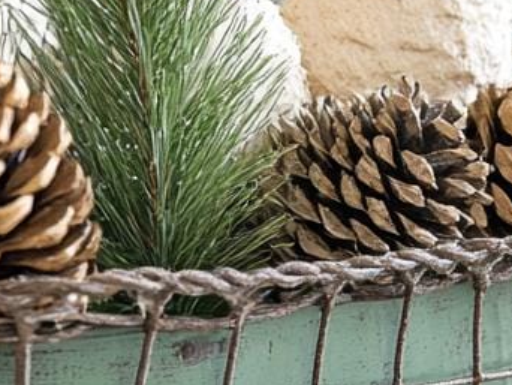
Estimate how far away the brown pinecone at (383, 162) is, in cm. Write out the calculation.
Opposite edges: (276, 172), (487, 172)
True span ≈ 6.6 cm
Apparent span = 487 − 276 = 211 px
Focal length ≈ 2170 px
Distance = focal length × true span / apparent span = 2170 × 6.6 / 211 = 67.9 cm
